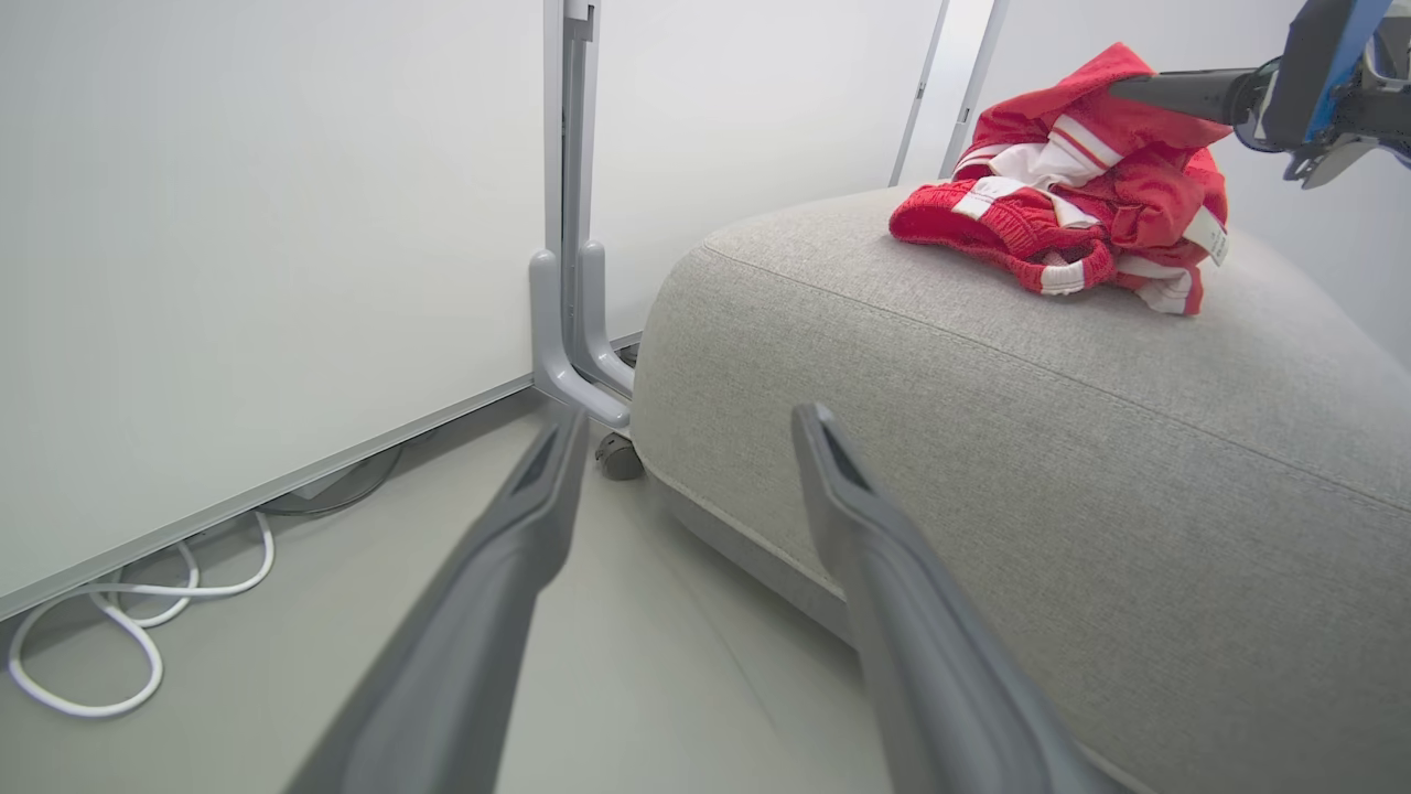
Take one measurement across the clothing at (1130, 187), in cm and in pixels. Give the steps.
Physical size ≈ 17.2 cm
Edge pixels: (976, 128), (1223, 224)
Apparent size = √((1223 − 976)² + (224 − 128)²) = 265 px
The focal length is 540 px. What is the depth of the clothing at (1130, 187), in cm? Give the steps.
Depth = focal length × physical size / apparent size = 540 × 17.2 / 265 = 35.0 cm
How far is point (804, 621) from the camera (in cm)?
52.8
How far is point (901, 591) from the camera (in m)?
0.063
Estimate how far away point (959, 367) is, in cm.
32.2
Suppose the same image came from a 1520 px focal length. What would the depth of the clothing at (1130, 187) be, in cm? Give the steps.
Depth = focal length × physical size / apparent size = 1520 × 17.2 / 265 = 98.7 cm
